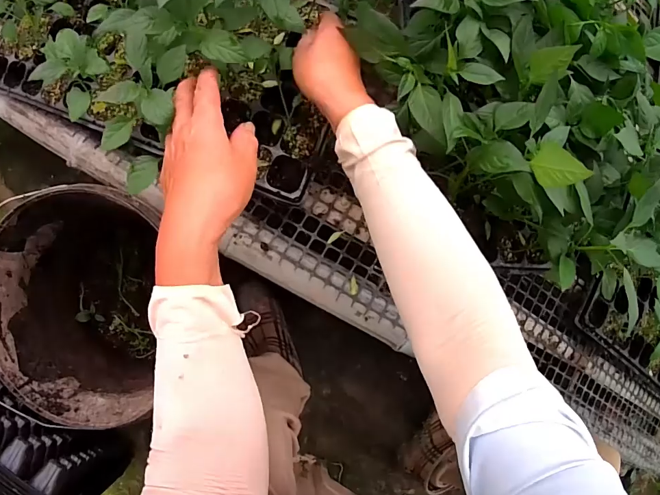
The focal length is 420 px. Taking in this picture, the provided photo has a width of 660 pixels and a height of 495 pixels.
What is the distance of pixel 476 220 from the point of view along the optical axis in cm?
51.8

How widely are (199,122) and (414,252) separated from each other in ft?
0.633

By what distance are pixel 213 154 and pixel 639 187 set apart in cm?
40.5

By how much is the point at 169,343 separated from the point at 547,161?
0.312 m

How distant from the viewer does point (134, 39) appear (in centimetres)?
32.8

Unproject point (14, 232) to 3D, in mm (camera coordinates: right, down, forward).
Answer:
(-416, -11, 447)

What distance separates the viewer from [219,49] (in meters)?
0.327

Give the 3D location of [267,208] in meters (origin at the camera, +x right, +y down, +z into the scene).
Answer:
(-0.079, -0.050, 0.537)

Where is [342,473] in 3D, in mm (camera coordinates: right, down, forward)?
(41, 491, 825)

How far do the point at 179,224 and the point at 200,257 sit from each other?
0.096ft

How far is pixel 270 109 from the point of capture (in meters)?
0.491

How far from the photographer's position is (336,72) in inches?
14.02

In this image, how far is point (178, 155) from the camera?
30.0 cm

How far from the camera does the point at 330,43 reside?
0.359 meters

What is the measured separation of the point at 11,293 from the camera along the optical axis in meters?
0.486

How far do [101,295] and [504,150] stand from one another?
2.417 feet

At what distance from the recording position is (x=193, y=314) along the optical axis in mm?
269

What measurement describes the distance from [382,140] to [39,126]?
0.494 metres
